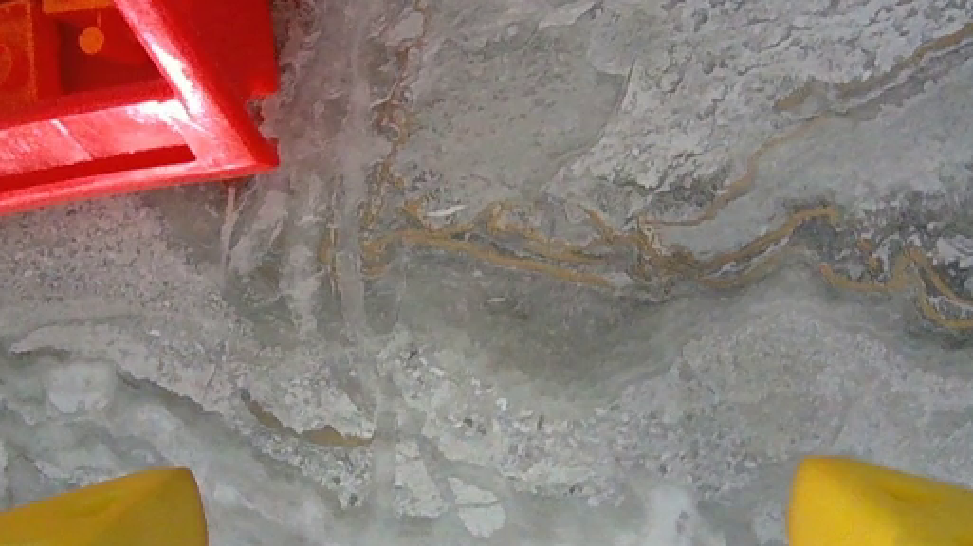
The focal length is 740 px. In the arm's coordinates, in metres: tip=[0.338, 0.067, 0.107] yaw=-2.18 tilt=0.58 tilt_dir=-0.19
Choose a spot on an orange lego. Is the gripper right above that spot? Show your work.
Orange lego: pixel (2, 48)
Spot straight below the gripper: (590, 394)
Gap right in the image ≈ -0.158 m
Gap up in the image ≈ 0.096 m
Image right, in the arm's axes = (cos(yaw), sin(yaw)) = (cos(-2.18), sin(-2.18)) = (-0.572, -0.820)
Image up, in the arm's axes = (-sin(yaw), cos(yaw)) = (0.820, -0.572)
Move = gap right * image right + gap up * image up = -0.158 * (-0.572, -0.820) + 0.096 * (0.820, -0.572) = (0.169, 0.075) m
Goal = tip + move = (0.338, 0.067) + (0.169, 0.075) = (0.507, 0.142) m
Length of the move = sqrt(0.169^2 + 0.075^2) = 0.185 m
Lined up (within 0.02 m)? 0.185 >= 0.02, so no
